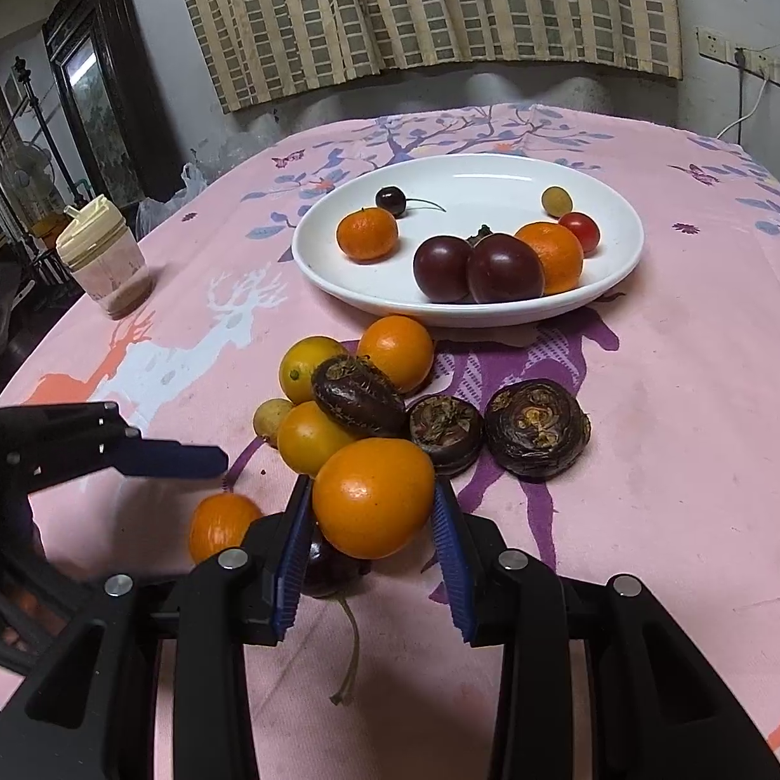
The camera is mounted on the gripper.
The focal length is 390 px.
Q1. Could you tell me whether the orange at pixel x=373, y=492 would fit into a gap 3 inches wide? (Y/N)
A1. Y

